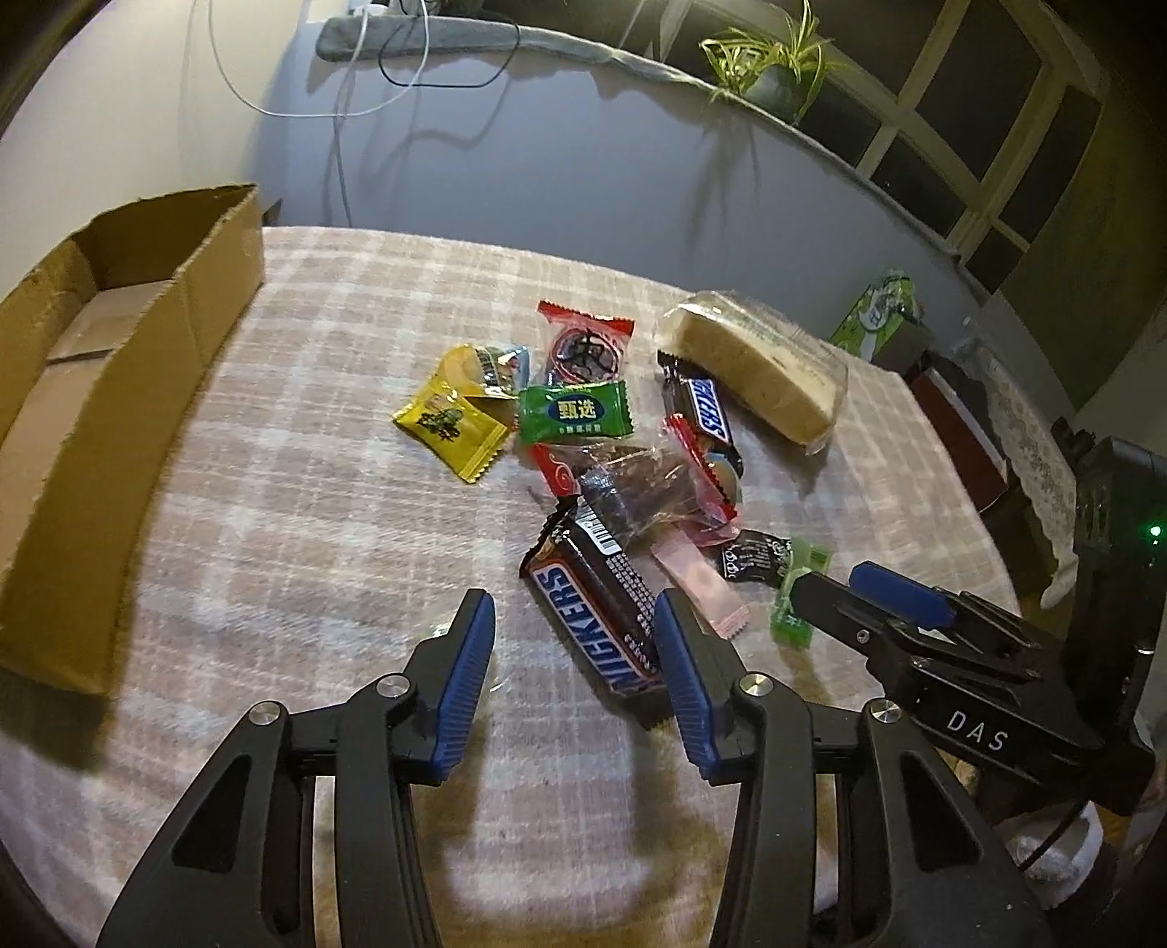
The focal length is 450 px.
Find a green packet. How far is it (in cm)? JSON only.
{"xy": [553, 413], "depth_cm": 18.1}
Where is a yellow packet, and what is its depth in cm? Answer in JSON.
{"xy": [464, 436], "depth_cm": 17.7}
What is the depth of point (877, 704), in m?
0.065
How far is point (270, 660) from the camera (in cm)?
10.9
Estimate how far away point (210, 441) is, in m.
0.143
